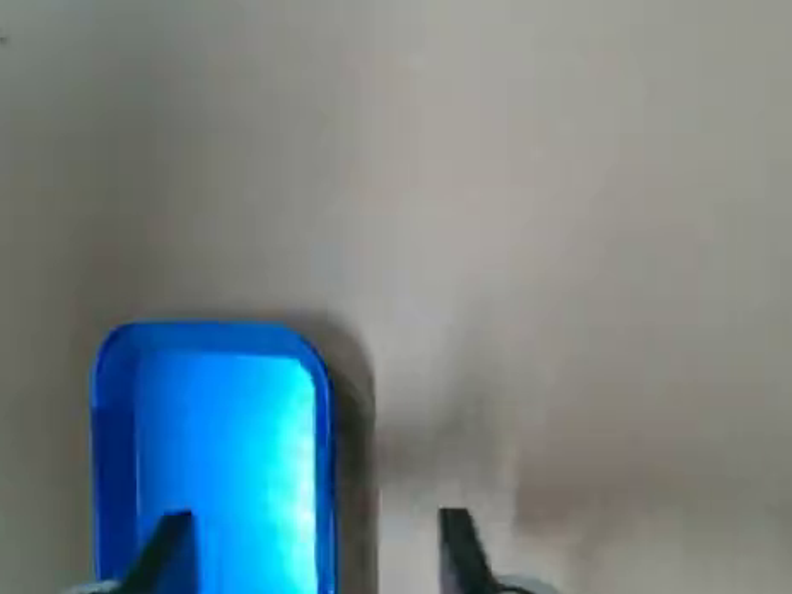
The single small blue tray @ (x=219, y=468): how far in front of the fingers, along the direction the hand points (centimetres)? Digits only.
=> 5.6
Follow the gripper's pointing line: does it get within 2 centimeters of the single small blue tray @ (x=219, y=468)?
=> No.
